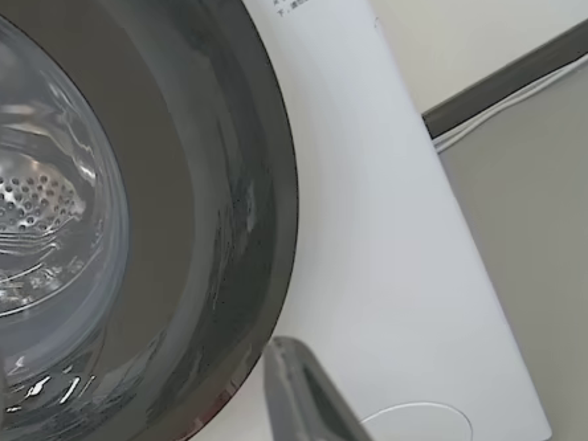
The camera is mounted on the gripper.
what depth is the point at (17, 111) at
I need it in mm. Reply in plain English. About 392 mm.
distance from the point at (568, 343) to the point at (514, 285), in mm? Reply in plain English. Approximately 99 mm.
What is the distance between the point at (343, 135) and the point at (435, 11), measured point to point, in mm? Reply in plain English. Looks like 584 mm.
